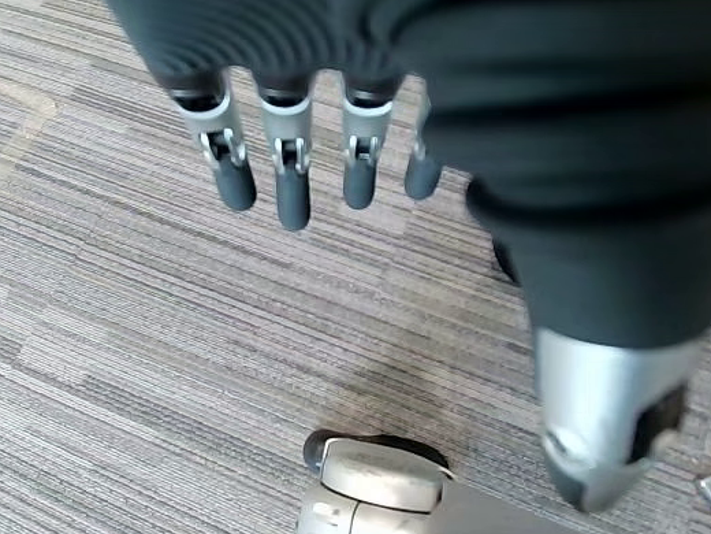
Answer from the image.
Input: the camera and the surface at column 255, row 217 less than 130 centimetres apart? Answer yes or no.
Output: Yes.
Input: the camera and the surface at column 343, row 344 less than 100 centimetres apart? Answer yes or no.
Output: Yes.
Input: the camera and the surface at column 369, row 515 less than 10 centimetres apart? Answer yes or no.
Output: No.
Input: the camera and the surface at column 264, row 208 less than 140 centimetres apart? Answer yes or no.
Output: Yes.
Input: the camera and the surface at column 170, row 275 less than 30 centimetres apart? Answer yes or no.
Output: No.
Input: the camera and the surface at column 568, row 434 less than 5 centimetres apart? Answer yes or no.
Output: No.
